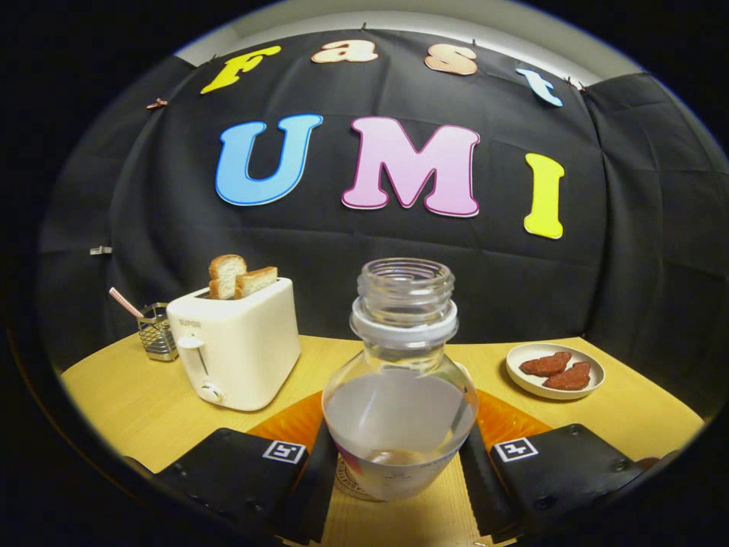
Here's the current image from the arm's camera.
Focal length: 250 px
<question>Pick the farther one: the plate at (x=555, y=369) or the toaster at (x=237, y=349).</question>
<answer>plate</answer>
<question>Please report the distance between the lens and the point at (x=298, y=282). Measure in millimetres. Just the number.</question>
<answer>594</answer>
<question>How far from the camera would you say the point at (x=420, y=321) is, in millimetres? Just the number.</question>
<answer>72</answer>
